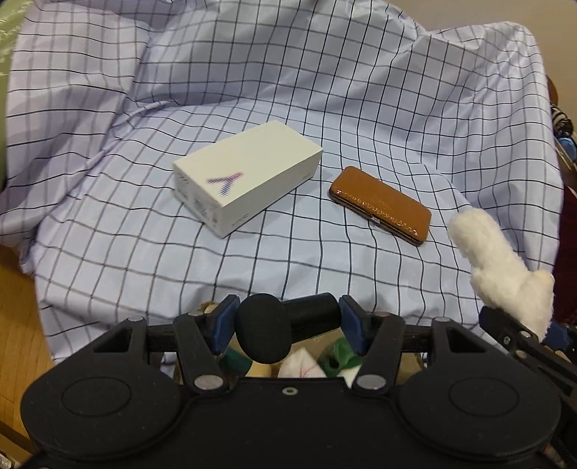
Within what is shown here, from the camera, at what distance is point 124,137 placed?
0.362m

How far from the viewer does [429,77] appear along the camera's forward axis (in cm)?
40.5

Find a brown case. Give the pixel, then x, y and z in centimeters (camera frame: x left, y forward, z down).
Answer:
[381,204], at (-12.6, 36.0, -4.1)

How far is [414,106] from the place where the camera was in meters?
0.447

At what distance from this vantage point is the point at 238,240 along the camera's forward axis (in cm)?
30.2

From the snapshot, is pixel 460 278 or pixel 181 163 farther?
pixel 460 278

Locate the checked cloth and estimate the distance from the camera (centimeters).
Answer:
[325, 87], 47.1 centimeters

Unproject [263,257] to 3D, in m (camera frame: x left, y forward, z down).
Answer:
(0.026, 0.285, 0.024)

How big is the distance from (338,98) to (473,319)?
0.440 meters

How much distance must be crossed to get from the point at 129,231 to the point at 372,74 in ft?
1.539

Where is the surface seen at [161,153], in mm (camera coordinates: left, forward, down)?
(189, 367, -121)

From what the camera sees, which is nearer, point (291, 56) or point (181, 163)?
point (181, 163)

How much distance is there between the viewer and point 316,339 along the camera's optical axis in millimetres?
278

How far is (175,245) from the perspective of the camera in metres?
0.278

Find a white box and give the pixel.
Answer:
(247, 176)

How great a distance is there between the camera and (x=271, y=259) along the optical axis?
0.285 metres

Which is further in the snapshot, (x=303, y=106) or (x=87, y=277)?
(x=303, y=106)

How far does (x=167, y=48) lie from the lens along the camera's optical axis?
1.260 feet

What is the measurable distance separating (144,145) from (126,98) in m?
0.115

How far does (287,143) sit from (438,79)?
1.098 feet
